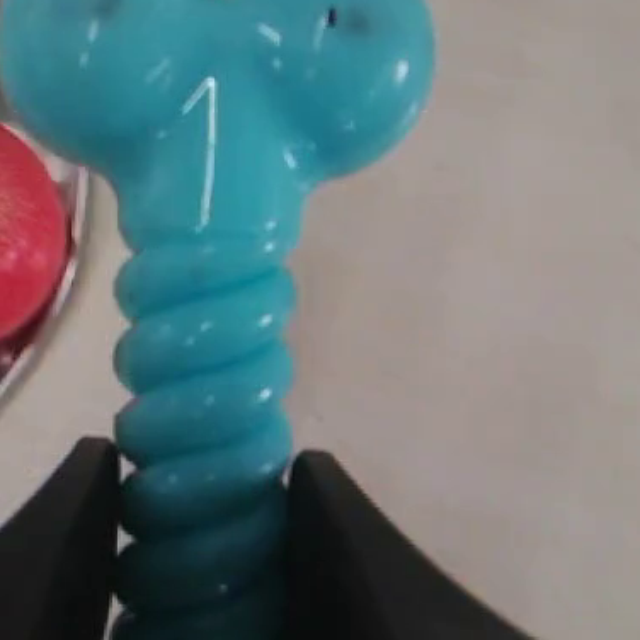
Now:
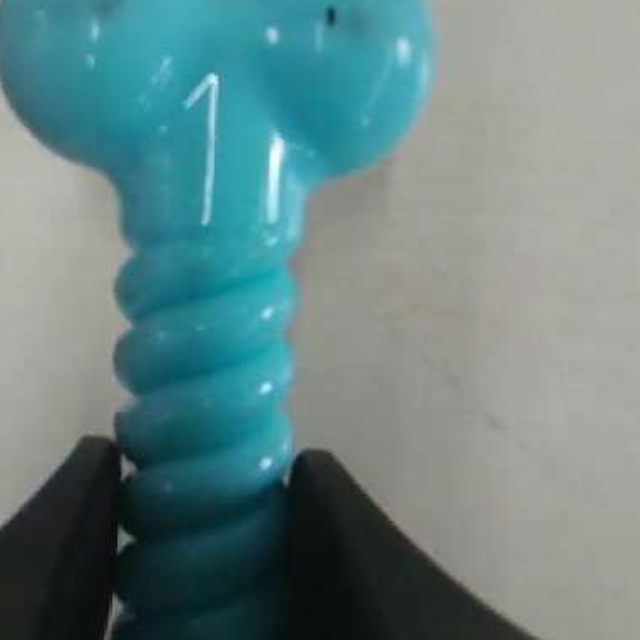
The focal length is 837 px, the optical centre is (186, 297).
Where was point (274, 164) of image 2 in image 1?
moved
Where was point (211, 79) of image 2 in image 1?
moved
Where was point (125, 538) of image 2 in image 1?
moved
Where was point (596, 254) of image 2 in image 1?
[401, 342]
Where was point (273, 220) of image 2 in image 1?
moved
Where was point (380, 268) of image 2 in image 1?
[289, 322]
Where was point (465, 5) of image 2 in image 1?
[363, 202]
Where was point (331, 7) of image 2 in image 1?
moved
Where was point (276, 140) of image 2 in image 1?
moved
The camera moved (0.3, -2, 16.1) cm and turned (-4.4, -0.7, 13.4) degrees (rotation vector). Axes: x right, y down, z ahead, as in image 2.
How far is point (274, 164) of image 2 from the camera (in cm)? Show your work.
In image 1: it moved, so can't triangulate
Estimated depth ≈ 10.8 cm
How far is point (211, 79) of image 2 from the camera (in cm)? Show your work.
In image 1: it moved, so can't triangulate
Estimated depth ≈ 10.6 cm
